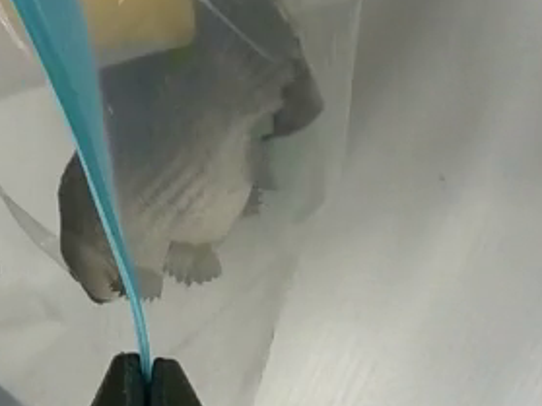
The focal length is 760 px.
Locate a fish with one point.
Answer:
[199, 150]

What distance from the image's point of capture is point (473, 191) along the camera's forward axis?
30.6 cm

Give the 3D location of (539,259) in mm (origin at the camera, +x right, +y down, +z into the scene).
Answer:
(97, 21, 295)

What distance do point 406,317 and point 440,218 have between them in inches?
1.67

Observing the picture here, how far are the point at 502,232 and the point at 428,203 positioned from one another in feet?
0.099

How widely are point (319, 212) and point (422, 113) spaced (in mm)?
59

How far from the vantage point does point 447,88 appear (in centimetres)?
31.1

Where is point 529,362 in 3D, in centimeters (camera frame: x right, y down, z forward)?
(9.5, 6.0, 29.6)

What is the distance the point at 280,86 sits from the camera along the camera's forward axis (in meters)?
0.226

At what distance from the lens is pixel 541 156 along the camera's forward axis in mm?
295

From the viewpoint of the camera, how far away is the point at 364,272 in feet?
1.078

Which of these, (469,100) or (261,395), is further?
(261,395)

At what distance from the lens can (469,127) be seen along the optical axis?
307 mm

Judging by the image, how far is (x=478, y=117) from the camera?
305 millimetres

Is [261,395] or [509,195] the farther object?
[261,395]

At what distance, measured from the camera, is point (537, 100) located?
0.295 meters

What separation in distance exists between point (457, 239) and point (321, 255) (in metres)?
0.058
